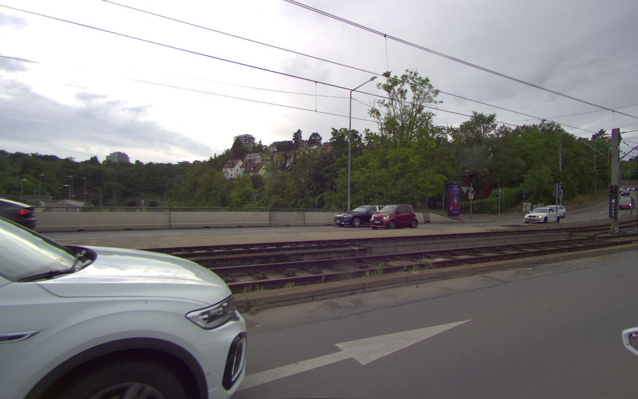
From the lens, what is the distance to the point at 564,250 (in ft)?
30.8

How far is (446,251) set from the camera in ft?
35.3

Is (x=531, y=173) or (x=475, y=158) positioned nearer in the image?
(x=531, y=173)

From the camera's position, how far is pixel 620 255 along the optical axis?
9653 mm

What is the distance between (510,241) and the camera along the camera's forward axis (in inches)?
489

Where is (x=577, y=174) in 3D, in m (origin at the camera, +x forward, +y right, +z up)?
(64.39, 50.44, 5.26)

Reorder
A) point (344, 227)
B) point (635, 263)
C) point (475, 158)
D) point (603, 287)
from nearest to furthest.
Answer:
point (603, 287)
point (635, 263)
point (344, 227)
point (475, 158)

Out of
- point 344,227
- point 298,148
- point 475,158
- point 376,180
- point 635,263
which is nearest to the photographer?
point 635,263

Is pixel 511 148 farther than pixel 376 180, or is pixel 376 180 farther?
pixel 511 148

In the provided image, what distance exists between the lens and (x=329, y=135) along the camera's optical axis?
50850 millimetres

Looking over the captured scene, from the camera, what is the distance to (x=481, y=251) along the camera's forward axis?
11.0m

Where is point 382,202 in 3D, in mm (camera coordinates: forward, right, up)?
(31046, 5788, -37)

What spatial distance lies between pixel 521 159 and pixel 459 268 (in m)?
64.3

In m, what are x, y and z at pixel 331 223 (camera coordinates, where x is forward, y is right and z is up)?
(22.66, 0.66, -1.45)

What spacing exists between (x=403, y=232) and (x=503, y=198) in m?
47.8

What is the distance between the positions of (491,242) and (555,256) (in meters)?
4.25

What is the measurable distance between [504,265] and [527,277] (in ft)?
3.66

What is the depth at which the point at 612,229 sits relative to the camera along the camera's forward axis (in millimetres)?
20730

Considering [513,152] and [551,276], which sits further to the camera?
[513,152]

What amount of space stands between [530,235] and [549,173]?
5067 centimetres

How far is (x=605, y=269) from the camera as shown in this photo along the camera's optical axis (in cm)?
754

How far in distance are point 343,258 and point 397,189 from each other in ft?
74.4

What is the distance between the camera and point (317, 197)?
42878mm
